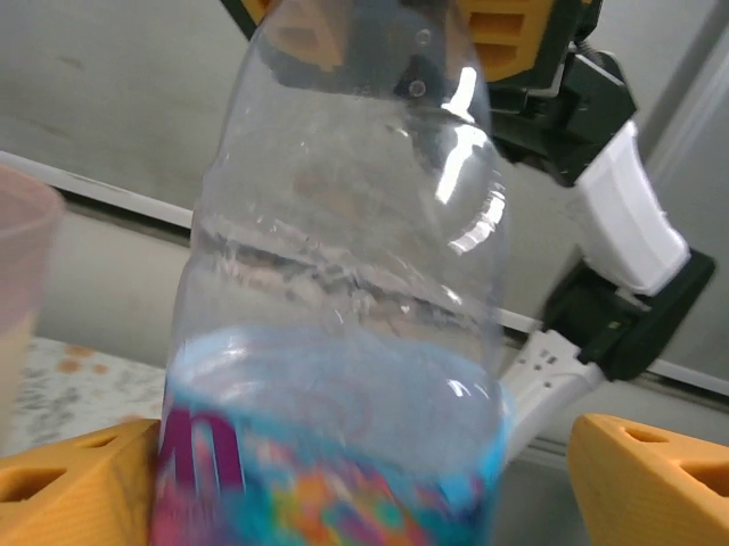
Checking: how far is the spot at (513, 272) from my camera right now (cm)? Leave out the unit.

76.4

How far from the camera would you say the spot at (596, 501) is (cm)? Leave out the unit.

8.4

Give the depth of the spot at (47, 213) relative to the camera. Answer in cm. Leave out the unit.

34.9

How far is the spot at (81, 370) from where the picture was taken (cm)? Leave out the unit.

60.6

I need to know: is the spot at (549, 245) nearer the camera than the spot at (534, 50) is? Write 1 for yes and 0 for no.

0

